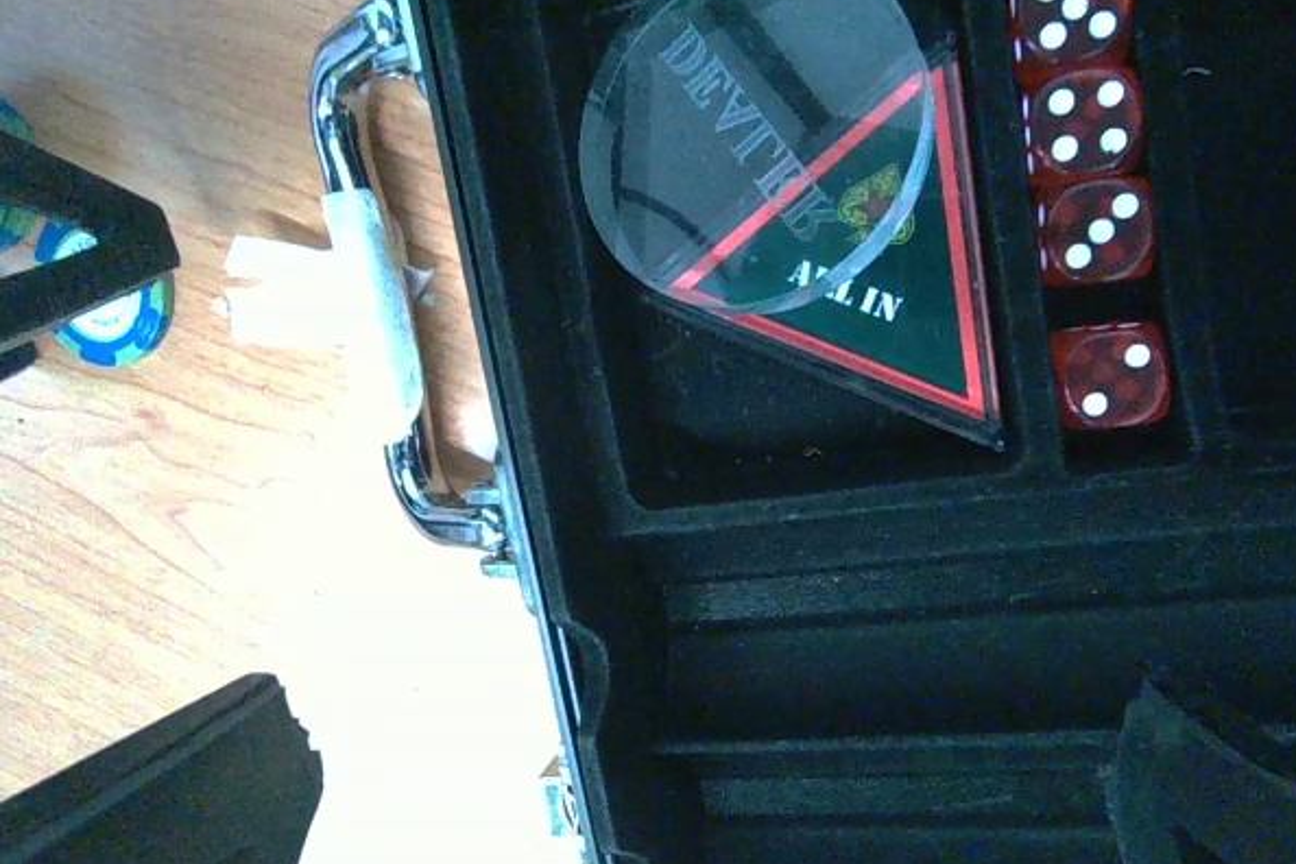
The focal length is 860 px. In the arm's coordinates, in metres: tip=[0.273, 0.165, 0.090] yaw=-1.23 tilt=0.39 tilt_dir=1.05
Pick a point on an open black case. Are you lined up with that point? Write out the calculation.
Open black case: at (873, 616)
Where the gripper would land: (805, 541)
Gap right in the image ≈ 0.013 m
Gap up in the image ≈ -0.014 m
Image right, in the arm's axes = (cos(yaw), sin(yaw)) = (cos(-1.23), sin(-1.23)) = (0.334, -0.942)
Image up, in the arm's axes = (-sin(yaw), cos(yaw)) = (0.942, 0.334)
Move = gap right × image right + gap up × image up = 0.013 × (0.334, -0.942) + (-0.014) × (0.942, 0.334) = (-0.009, -0.017) m
New position = tip + move = (0.273, 0.165) + (-0.009, -0.017) = (0.264, 0.148) m
Distance to move = √((-0.009)² + (-0.017)²) = 0.019 m
Lined up (within 0.02 m)? 0.019 < 0.02, so yes
